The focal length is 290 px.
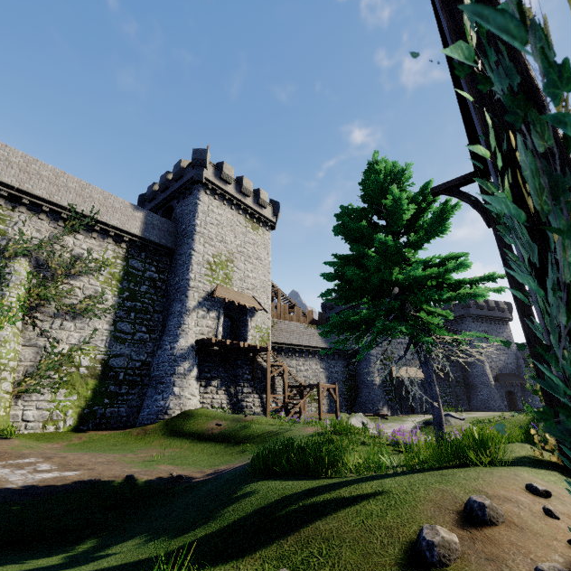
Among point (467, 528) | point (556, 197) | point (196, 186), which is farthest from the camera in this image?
point (196, 186)

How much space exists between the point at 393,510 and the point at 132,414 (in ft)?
70.8

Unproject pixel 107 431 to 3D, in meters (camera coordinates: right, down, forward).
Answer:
(-10.82, 8.86, 17.49)

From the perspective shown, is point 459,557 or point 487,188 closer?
point 487,188

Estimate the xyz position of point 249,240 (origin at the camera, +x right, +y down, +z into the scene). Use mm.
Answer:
(-3623, -4556, 29458)

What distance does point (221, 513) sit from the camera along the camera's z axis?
167 inches

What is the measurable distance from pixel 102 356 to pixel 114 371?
52.1 inches

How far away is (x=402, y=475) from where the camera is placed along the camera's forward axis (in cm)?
419

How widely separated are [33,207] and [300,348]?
86.2 feet

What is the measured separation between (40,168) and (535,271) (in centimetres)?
2543

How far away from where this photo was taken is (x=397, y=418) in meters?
30.7

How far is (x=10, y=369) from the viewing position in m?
15.3

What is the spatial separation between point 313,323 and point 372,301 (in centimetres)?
2523

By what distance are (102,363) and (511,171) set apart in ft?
75.7

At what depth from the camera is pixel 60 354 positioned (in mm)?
17668

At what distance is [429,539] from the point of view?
2.39 m

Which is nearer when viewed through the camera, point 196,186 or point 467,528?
point 467,528

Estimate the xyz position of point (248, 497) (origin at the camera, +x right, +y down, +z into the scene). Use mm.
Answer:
(-569, 3303, 4496)

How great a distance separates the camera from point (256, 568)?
107 inches

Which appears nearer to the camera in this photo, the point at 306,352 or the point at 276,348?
the point at 276,348

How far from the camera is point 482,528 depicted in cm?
267

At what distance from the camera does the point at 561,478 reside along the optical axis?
14.8 ft

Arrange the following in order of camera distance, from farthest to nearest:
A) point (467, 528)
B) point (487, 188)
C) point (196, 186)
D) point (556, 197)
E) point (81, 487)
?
point (196, 186), point (81, 487), point (467, 528), point (487, 188), point (556, 197)
